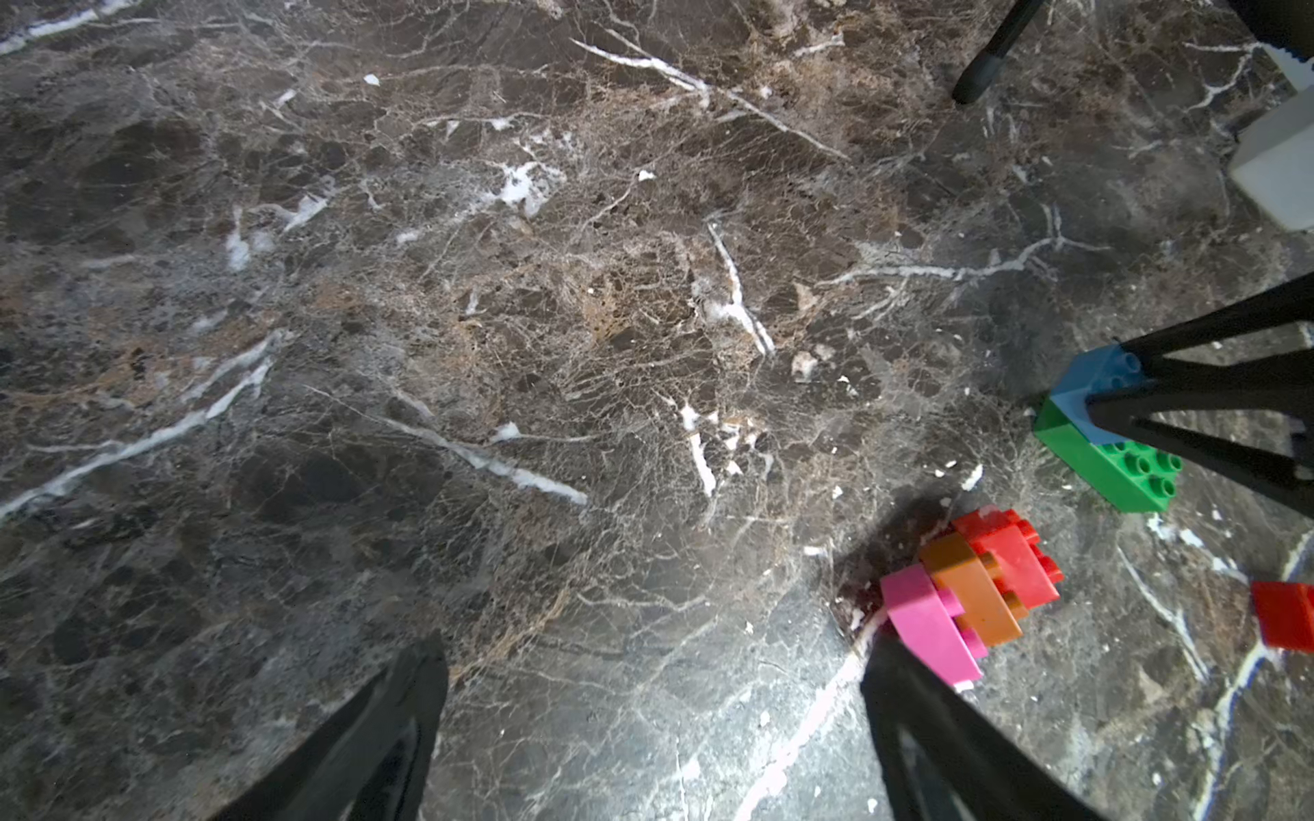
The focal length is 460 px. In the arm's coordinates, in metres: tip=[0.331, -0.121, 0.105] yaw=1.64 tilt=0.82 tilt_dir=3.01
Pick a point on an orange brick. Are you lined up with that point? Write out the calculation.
Orange brick: pixel (960, 571)
Going straight down, the gripper lands at: (597, 615)
Offset right in the picture: about 0.141 m
Offset up in the picture: about 0.015 m
Picture right, in the arm's axes = (cos(yaw), sin(yaw)) = (cos(1.64), sin(1.64)) = (-0.069, 0.998)
Picture up, in the arm's axes = (-sin(yaw), cos(yaw)) = (-0.998, -0.069)
Move = offset right * picture right + offset up * picture up = 0.141 * (-0.069, 0.998) + 0.015 * (-0.998, -0.069) = (-0.025, 0.140) m
Target = tip + move = (0.331, -0.121) + (-0.025, 0.140) = (0.306, 0.019) m
Length of the move = sqrt((-0.025)^2 + 0.140^2) = 0.142 m
Lined up (within 0.02 m)? 0.142 >= 0.02, so no
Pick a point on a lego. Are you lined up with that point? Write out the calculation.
Lego: pixel (1106, 369)
Going straight down, the gripper lands at: (597, 615)
Offset right in the picture: about 0.232 m
Offset up in the picture: about 0.099 m
Picture right, in the arm's axes = (cos(yaw), sin(yaw)) = (cos(1.64), sin(1.64)) = (-0.069, 0.998)
Picture up, in the arm's axes = (-sin(yaw), cos(yaw)) = (-0.998, -0.069)
Move = offset right * picture right + offset up * picture up = 0.232 * (-0.069, 0.998) + 0.099 * (-0.998, -0.069) = (-0.115, 0.225) m
Target = tip + move = (0.331, -0.121) + (-0.115, 0.225) = (0.216, 0.104) m
Length of the move = sqrt((-0.115)^2 + 0.225^2) = 0.253 m
Lined up (within 0.02 m)? 0.253 >= 0.02, so no
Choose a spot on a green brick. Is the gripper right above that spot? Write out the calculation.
Green brick: pixel (1129, 471)
Going straight down, the gripper lands at: (597, 615)
Offset right in the picture: about 0.265 m
Offset up in the picture: about 0.059 m
Picture right, in the arm's axes = (cos(yaw), sin(yaw)) = (cos(1.64), sin(1.64)) = (-0.069, 0.998)
Picture up, in the arm's axes = (-sin(yaw), cos(yaw)) = (-0.998, -0.069)
Move = offset right * picture right + offset up * picture up = 0.265 * (-0.069, 0.998) + 0.059 * (-0.998, -0.069) = (-0.077, 0.260) m
Target = tip + move = (0.331, -0.121) + (-0.077, 0.260) = (0.254, 0.139) m
Length of the move = sqrt((-0.077)^2 + 0.260^2) = 0.271 m
Lined up (within 0.02 m)? 0.271 >= 0.02, so no
